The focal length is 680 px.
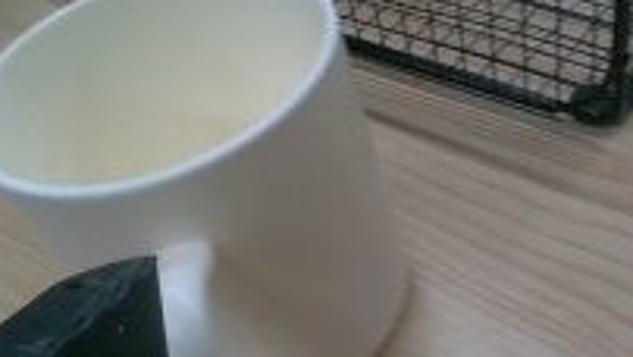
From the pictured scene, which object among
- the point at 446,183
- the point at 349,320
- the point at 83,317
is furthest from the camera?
the point at 446,183

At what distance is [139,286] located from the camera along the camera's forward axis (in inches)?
3.29

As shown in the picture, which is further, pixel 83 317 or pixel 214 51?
pixel 214 51

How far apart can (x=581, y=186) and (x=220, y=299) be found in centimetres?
13.0

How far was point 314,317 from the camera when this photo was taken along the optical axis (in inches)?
6.34

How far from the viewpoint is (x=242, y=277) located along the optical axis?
0.143 metres

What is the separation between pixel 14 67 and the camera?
0.174 metres

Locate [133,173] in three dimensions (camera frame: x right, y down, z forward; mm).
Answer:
(-50, -1, 204)

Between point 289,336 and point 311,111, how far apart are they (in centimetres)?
5.6

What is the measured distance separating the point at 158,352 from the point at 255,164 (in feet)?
0.163

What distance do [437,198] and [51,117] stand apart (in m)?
0.117

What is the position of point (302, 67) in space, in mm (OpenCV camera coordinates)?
(-3, -29, 185)

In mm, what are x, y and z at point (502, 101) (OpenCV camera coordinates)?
(71, -29, 255)

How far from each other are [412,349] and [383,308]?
0.056 feet

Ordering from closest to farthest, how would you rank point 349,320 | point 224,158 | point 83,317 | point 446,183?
1. point 83,317
2. point 224,158
3. point 349,320
4. point 446,183

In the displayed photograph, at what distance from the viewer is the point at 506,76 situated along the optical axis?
0.865 feet

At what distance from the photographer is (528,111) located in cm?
24.8

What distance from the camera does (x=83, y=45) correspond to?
0.188 metres

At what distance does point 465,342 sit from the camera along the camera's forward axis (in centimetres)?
18.6

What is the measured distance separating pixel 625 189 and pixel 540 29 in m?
0.096

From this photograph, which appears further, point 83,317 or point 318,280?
point 318,280

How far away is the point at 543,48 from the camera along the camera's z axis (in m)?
0.270
